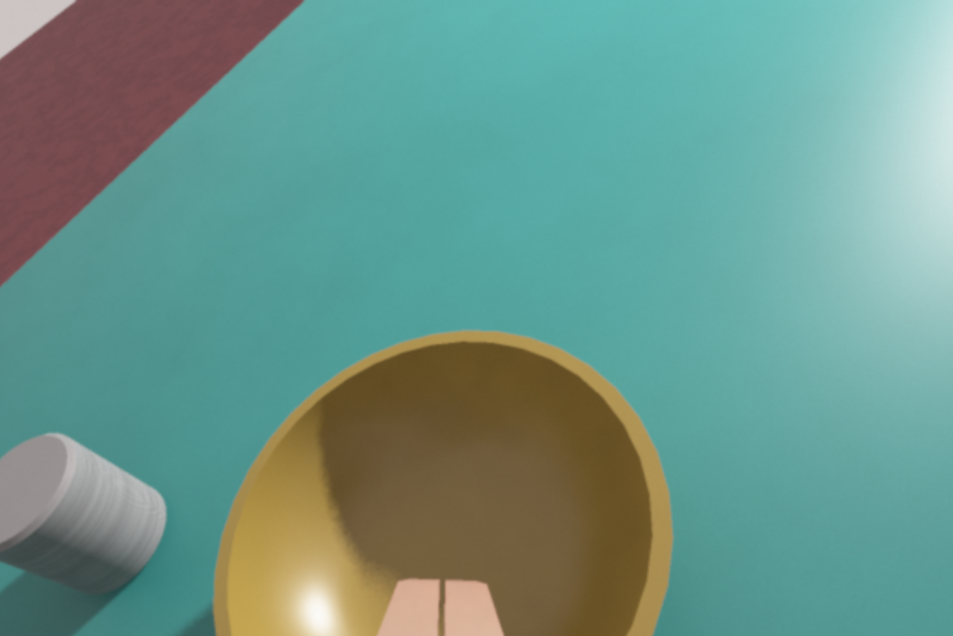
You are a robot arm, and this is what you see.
What direction, left or right, puts the gripper in line with the cylinder?
left

What's the image-vertical offset of point <740, 162> from the gripper's line in the wrist camera? Roughly is fine. Spell it out.
six centimetres up

What horizontal-and-vertical displacement aligns the gripper with point <509, 62>? Roughly is fine. Spell it out.
two centimetres to the right, nine centimetres up

What lateral offset do the fingertips have to make up to be aligned with point <740, 162>? Roughly is fine. Spell it out.
eight centimetres to the right

Which way is point <788, 549> from the gripper, left or right?
right

Estimate the straight-line distance from the gripper tips to the bowl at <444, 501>. Roughly is fine. Spell it out.
four centimetres

